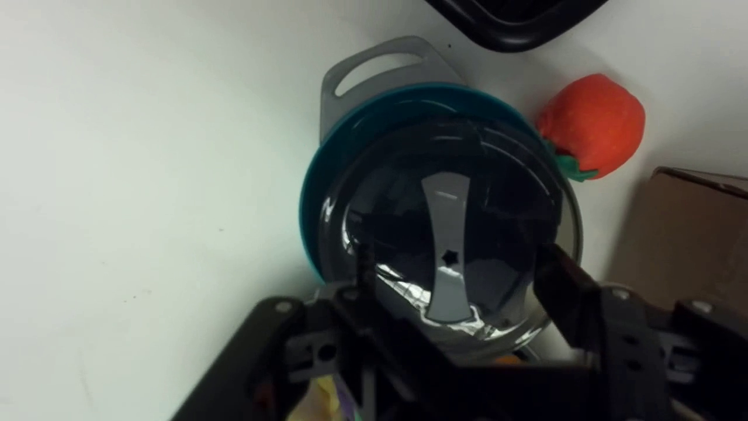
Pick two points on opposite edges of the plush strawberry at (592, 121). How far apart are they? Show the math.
Actual size ≈ 4.9 cm
Edges: (570, 83), (618, 166)
Apparent size = √((618 − 570)² + (166 − 83)²) = 96 px
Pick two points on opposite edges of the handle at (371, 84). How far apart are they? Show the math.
Actual size ≈ 5.0 cm
Edges: (321, 105), (440, 56)
Apparent size = √((440 − 321)² + (105 − 56)²) = 129 px
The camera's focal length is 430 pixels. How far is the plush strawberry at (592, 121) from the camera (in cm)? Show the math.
Depth = focal length × actual size / apparent size = 430 × 4.9 / 96 = 21.9 cm
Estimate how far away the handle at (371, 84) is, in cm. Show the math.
Depth = focal length × actual size / apparent size = 430 × 5.0 / 129 = 16.7 cm
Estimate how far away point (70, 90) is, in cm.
24.3
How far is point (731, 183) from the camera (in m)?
0.212
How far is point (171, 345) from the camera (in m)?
0.295
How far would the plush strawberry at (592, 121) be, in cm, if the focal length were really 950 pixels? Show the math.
Depth = focal length × actual size / apparent size = 950 × 4.9 / 96 = 48.5 cm
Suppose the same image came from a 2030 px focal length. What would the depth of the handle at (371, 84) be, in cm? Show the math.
Depth = focal length × actual size / apparent size = 2030 × 5.0 / 129 = 78.7 cm
